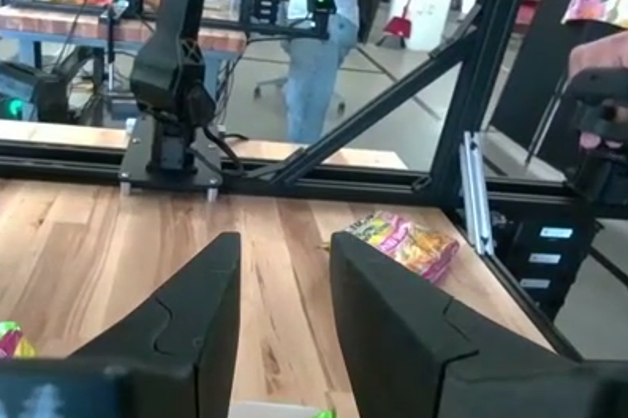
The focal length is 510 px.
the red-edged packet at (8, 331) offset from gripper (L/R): 5.1 inches to the left.
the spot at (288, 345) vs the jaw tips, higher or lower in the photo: Lower.
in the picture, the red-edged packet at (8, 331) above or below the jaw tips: Below.
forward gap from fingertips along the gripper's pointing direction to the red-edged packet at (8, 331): 4.6 inches.
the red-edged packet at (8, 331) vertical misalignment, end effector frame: 4.3 inches down.
